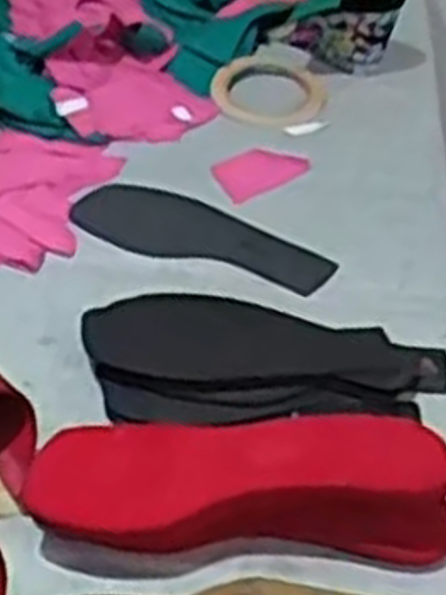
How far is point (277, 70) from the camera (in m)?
1.10
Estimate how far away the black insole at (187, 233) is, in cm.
94.3
